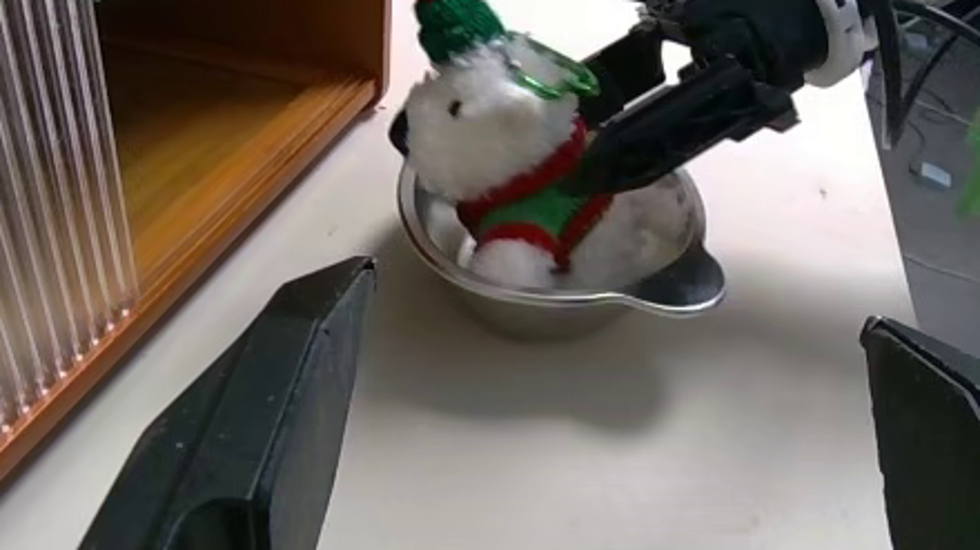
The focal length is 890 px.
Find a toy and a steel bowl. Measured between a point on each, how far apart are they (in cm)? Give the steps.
Toy: at (493, 145), depth ≈ 30.6 cm
Steel bowl: at (682, 290), depth ≈ 31.1 cm
Difference in the image plane ≈ 8.3 cm
Depth difference = 31.1 - 30.6 = 0.5 cm
Distance = √(difference in the image plane² + depth difference²) = √(8.3² + 0.5²) = 8.3 cm
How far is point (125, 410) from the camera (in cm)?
27.1
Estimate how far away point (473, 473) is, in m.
0.273
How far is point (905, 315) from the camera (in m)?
0.372
